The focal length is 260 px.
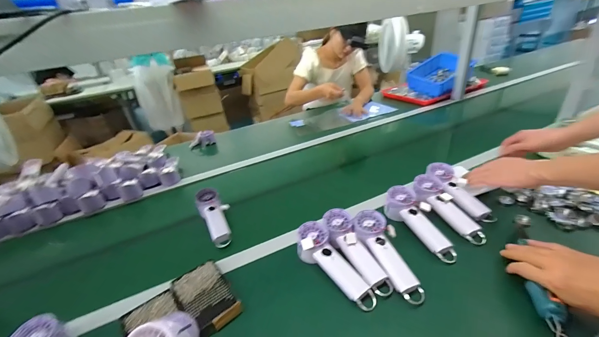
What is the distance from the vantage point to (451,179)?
680 mm

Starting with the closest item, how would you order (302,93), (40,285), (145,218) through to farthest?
1. (40,285)
2. (145,218)
3. (302,93)

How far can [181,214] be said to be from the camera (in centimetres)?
108.7

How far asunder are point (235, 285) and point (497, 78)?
78.96 inches

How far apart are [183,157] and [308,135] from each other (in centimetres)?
60.7

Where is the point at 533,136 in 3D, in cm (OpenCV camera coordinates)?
(61.0, -8.2, 68.7)

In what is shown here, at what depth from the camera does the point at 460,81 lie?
131.5 centimetres

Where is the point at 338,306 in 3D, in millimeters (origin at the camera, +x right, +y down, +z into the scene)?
(74, 262, 501)

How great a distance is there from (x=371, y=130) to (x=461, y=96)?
1.764ft

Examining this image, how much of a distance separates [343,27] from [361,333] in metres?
1.29

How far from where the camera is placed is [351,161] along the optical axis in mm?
1223

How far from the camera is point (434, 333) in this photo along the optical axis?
47.6 centimetres

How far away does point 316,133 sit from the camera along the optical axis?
1.37m

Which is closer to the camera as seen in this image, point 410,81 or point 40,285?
point 40,285

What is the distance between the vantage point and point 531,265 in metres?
0.43

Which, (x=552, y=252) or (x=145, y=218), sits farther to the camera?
(x=145, y=218)

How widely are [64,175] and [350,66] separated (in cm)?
141.4

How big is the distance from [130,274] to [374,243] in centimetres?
98.7

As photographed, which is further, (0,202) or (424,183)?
(0,202)

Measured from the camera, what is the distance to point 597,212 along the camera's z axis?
1.948 feet

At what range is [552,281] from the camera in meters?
0.40

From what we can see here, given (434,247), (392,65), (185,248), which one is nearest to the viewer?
(434,247)

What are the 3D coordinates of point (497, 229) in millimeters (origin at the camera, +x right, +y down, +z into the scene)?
(436, 134, 580)
